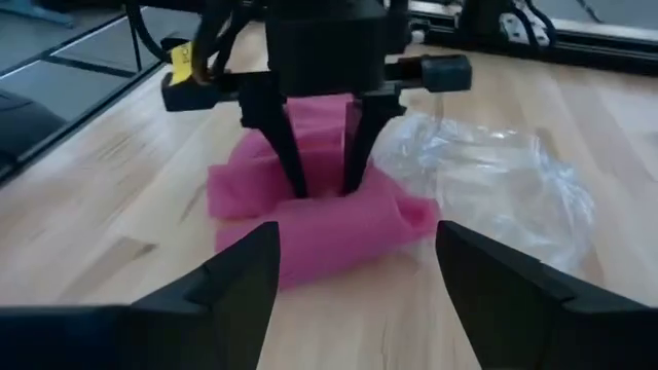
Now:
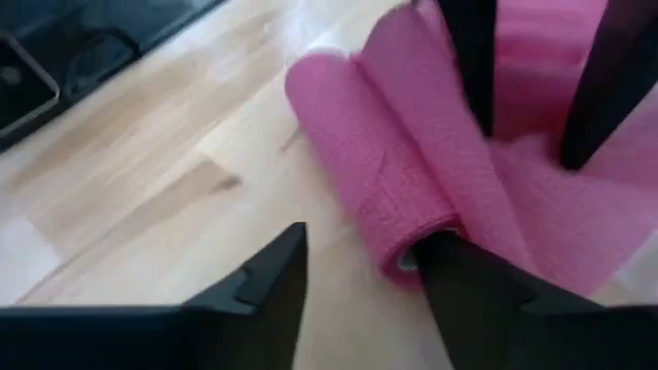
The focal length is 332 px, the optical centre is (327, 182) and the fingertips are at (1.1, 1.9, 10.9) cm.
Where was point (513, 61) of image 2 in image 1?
[306, 149]
